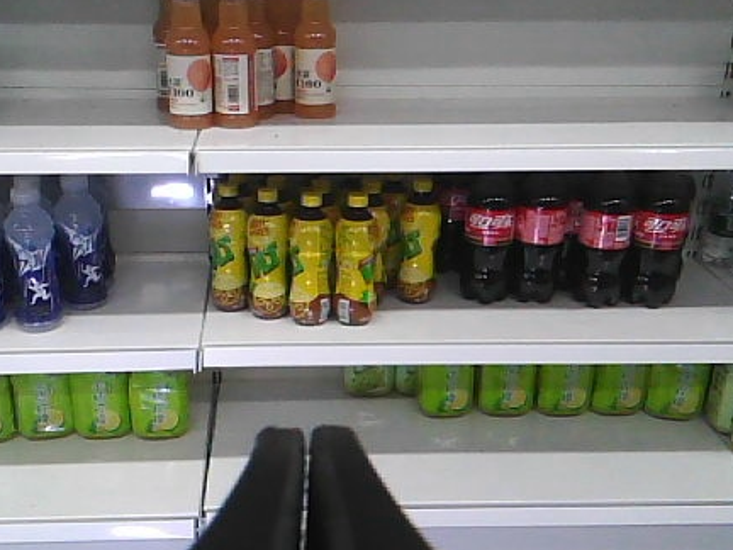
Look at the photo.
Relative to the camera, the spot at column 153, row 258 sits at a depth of 153cm.
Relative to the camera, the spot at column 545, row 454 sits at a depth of 146cm.
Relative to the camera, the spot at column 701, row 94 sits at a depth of 151cm.
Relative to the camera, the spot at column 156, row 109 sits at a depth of 133cm.
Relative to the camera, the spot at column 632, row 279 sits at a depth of 141cm.
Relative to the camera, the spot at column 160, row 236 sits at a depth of 154cm.
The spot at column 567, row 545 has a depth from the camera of 137cm.
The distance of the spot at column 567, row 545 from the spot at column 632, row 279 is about 44cm.
